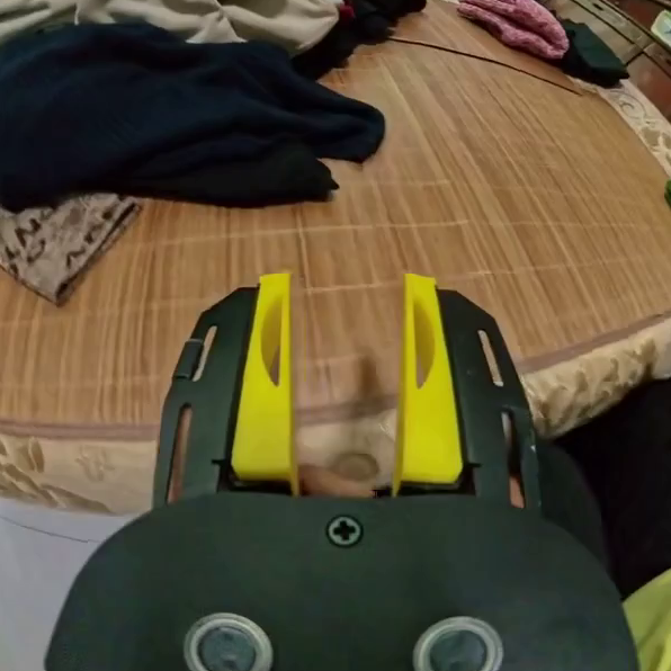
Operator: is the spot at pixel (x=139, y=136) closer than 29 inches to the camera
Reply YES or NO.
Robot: YES
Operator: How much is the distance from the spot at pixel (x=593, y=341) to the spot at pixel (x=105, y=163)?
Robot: approximately 29.3 inches
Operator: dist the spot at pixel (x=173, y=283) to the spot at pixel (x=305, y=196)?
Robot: approximately 8.1 inches
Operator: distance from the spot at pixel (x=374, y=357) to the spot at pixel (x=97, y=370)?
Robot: approximately 12.0 inches
